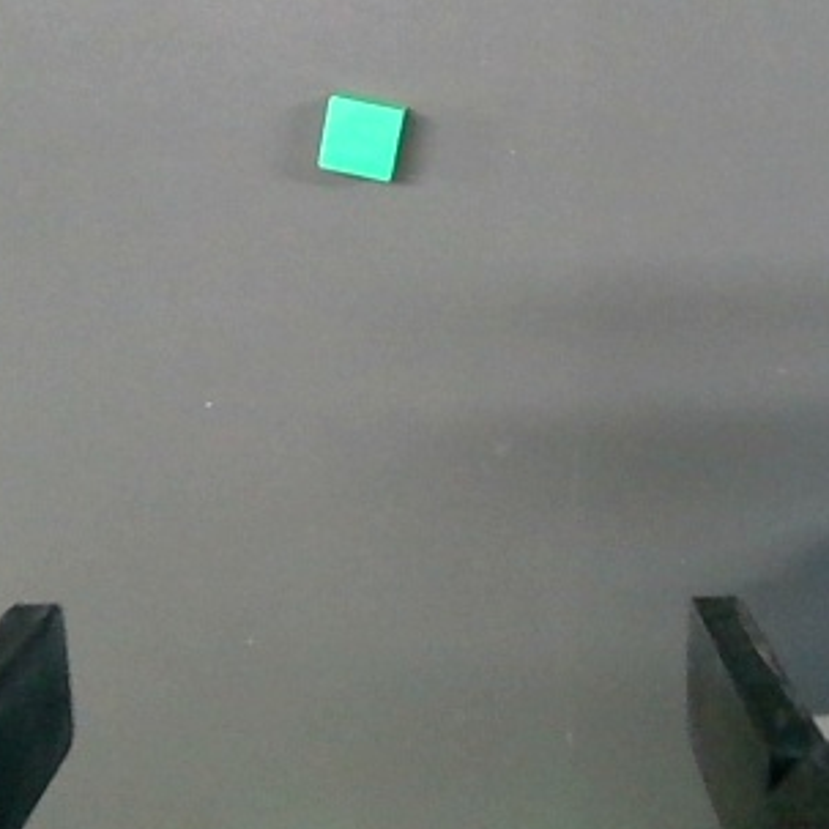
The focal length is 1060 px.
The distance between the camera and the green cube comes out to fifty-three centimetres.
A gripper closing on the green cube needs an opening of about four centimetres.
